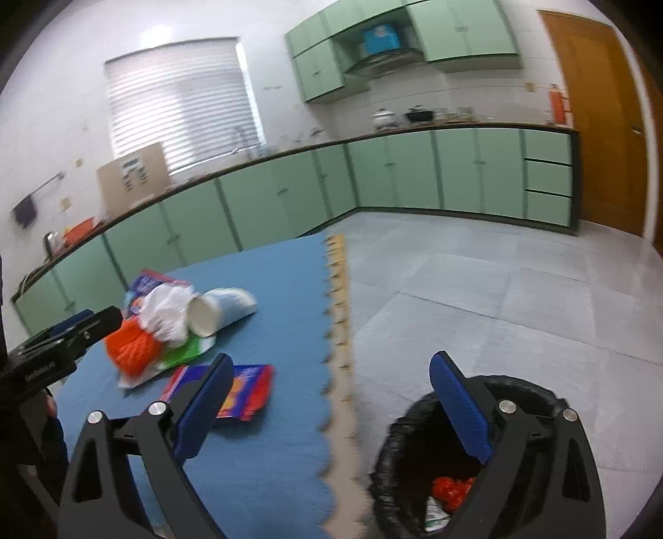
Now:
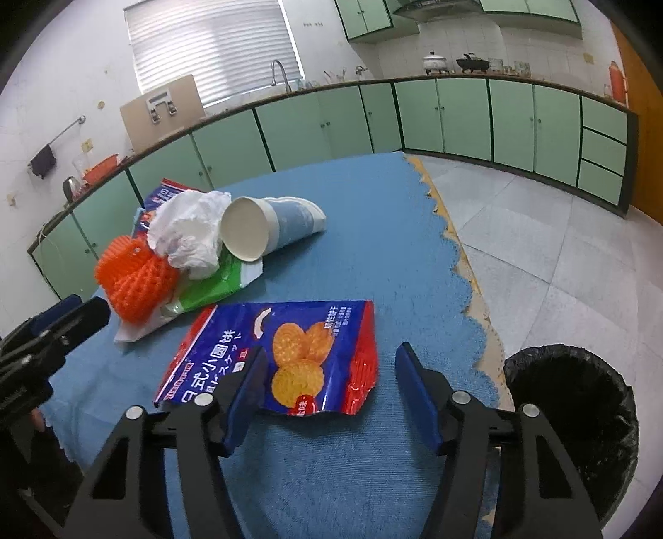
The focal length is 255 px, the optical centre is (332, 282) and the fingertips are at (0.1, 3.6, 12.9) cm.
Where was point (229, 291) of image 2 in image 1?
[194, 355]
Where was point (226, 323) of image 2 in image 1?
[192, 376]
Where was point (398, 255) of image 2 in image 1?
[297, 331]
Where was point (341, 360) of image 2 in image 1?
[244, 395]
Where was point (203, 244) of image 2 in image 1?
[176, 324]
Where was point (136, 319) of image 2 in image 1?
[135, 373]
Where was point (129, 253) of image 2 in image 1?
[128, 329]
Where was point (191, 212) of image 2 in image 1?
[167, 302]
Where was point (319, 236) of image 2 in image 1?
[253, 315]
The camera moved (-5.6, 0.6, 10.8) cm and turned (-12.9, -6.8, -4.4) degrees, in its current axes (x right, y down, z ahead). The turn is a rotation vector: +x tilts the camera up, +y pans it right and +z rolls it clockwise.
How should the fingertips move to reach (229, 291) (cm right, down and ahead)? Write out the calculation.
In image 1: (194, 355)
Lens distortion: too large to triangulate
Depth by eye ≈ 17.3 cm
Right of the camera ≈ -7.4 cm
Down from the camera ≈ 0.6 cm
From the fingertips = (right, down, depth) − fingertips = (-7.4, 0.6, 17.3) − (0.1, 3.6, 12.9) = (-7.5, -3.0, 4.4) cm
Is that point where the fingertips would close? no
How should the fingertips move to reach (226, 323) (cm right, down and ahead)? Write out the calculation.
In image 1: (192, 376)
Lens distortion: too large to triangulate
Depth by eye ≈ 14.8 cm
Right of the camera ≈ -6.6 cm
Down from the camera ≈ 2.5 cm
From the fingertips = (right, down, depth) − fingertips = (-6.6, 2.5, 14.8) − (0.1, 3.6, 12.9) = (-6.7, -1.1, 1.9) cm
Is that point where the fingertips would close? no
